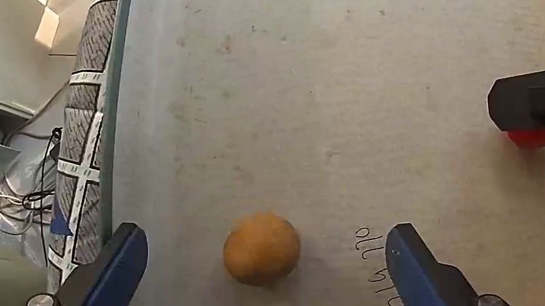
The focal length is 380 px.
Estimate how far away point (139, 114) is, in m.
0.138
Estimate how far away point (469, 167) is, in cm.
13.1
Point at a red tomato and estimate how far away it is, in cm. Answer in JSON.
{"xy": [529, 139], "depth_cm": 11.9}
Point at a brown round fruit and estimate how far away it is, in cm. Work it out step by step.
Position in the image: (260, 254)
Edges: (229, 234), (295, 267)
Apparent size = sqrt((295 - 229)^2 + (267 - 234)^2) = 74 px
Real size ≈ 2.4 cm
Depth = focal length * real size / apparent size = 380 * 2.4 / 74 = 12.3 cm
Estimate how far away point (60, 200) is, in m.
0.151
